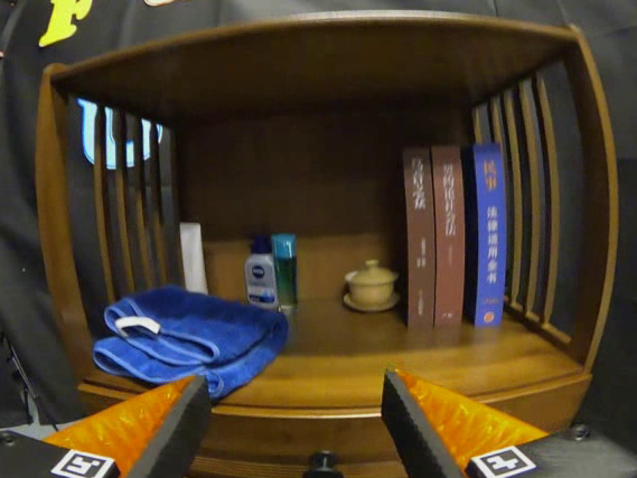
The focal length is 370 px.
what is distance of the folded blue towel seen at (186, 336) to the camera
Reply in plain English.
That's 34.6 centimeters.
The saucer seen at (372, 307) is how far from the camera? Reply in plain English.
Maybe 53.6 centimeters.
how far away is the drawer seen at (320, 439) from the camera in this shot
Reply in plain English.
Maybe 29.0 centimeters.
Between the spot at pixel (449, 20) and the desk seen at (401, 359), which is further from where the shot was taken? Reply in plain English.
The desk seen at (401, 359) lies farther out.
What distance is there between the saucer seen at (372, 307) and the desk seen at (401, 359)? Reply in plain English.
Somewhere around 16.1 centimeters.
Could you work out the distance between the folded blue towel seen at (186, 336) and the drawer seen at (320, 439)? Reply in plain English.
That's roughly 17.8 centimeters.
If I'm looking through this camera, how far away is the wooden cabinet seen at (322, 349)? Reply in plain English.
I'd say 42.5 centimeters.
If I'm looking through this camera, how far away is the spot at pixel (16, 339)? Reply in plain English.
Depth: 90.0 centimeters.
